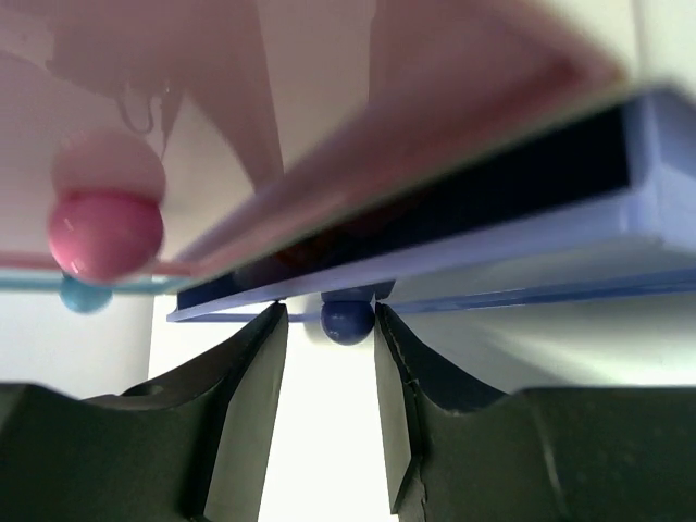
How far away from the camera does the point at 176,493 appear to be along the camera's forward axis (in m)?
0.061

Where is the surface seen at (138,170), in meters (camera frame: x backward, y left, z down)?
(-0.067, 0.033, -0.015)

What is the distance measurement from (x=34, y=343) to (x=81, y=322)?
73 mm

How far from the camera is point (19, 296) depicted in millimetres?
678

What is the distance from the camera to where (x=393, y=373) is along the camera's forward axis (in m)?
0.094

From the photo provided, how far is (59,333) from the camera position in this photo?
0.712 meters

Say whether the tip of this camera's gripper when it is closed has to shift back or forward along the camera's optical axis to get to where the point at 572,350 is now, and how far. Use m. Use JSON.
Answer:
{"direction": "back", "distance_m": 0.026}

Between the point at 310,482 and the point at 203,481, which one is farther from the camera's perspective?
the point at 310,482

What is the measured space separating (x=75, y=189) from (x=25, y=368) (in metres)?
0.804

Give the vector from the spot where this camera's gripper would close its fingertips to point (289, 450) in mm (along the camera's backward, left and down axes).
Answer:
(-119, 31, 99)

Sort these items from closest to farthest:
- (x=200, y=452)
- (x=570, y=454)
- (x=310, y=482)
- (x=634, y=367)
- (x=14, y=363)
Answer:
1. (x=570, y=454)
2. (x=200, y=452)
3. (x=634, y=367)
4. (x=310, y=482)
5. (x=14, y=363)

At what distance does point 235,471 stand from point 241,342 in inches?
1.25

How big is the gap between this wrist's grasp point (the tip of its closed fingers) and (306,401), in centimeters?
12.5

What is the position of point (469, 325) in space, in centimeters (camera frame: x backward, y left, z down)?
(-15.5, -4.4, 2.1)

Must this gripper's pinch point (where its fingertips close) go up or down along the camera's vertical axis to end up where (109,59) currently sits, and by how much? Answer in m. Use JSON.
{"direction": "up", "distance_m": 0.038}

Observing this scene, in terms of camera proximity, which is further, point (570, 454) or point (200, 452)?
point (200, 452)

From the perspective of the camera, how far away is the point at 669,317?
0.339ft

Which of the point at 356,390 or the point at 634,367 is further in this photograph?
the point at 356,390

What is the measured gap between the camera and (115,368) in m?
0.760

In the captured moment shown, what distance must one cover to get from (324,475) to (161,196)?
7.89 inches

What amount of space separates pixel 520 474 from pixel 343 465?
0.659 ft

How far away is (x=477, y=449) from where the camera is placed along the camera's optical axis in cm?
4.6

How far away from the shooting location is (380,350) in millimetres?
126

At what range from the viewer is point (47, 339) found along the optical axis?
70.3 cm

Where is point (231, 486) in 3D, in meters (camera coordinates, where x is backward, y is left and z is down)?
(-0.079, 0.022, 0.041)

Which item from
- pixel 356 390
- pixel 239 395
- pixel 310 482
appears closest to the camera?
pixel 239 395

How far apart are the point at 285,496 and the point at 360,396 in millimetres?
111
